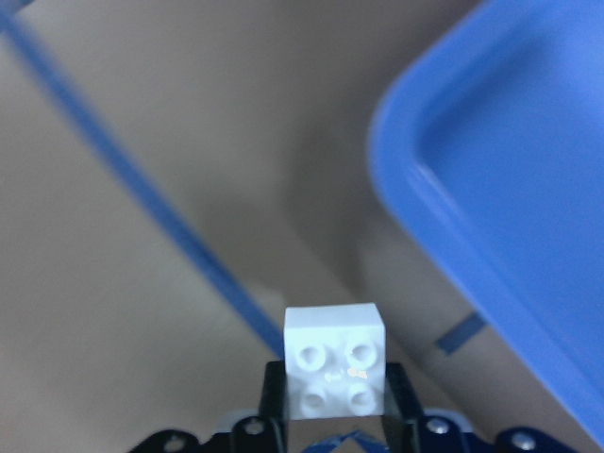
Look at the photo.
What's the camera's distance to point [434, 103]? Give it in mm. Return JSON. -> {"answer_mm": 178}
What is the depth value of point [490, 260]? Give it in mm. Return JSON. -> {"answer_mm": 208}
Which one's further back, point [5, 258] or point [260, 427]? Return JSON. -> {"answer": "point [5, 258]"}
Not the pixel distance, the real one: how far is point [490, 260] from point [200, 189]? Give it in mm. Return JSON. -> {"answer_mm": 140}
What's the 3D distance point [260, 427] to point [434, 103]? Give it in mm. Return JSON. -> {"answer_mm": 137}
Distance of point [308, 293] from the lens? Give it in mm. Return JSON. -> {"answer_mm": 210}
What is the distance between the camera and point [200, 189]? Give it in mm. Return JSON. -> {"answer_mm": 201}
